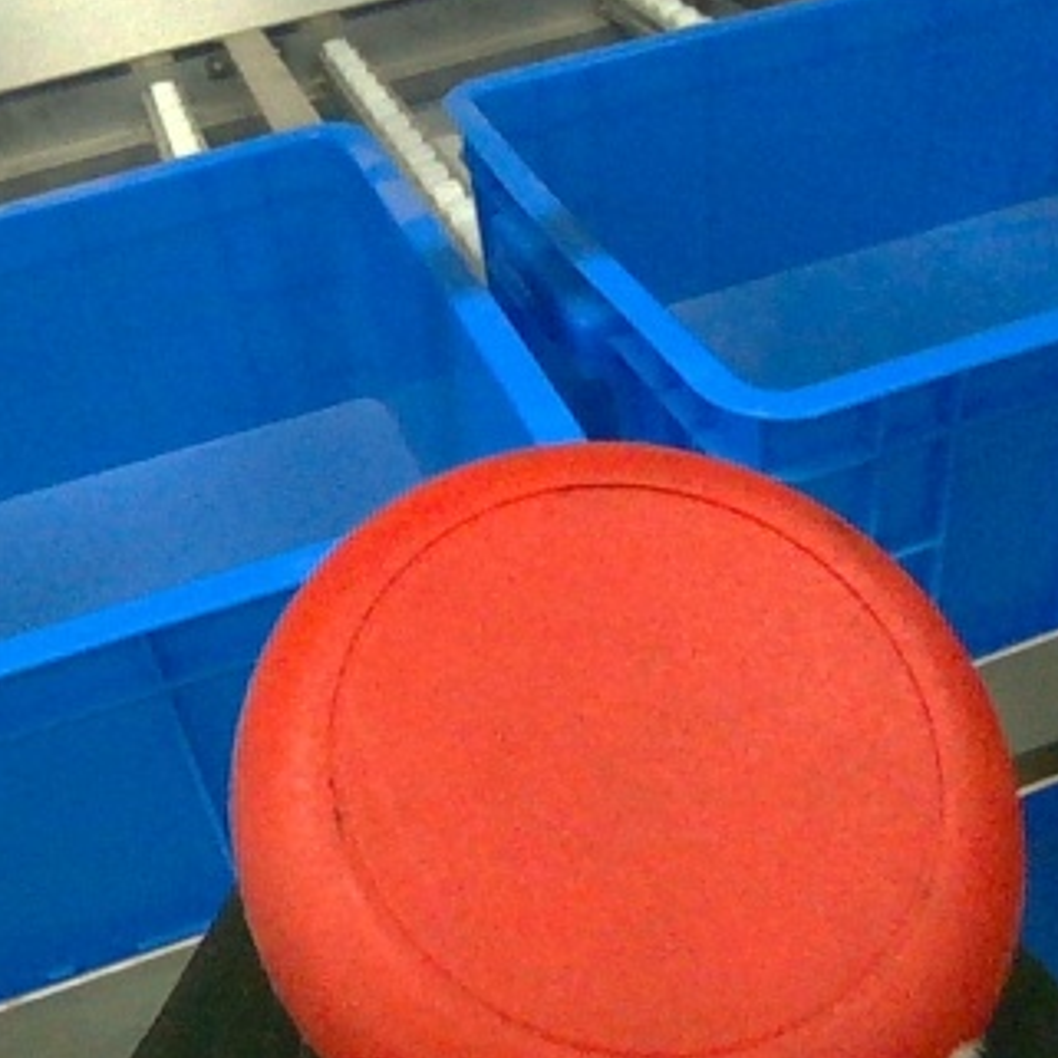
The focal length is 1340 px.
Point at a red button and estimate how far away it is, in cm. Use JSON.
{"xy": [631, 845], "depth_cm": 6.1}
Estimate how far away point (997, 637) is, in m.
0.50
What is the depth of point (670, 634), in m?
0.07
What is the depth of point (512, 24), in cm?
127.9
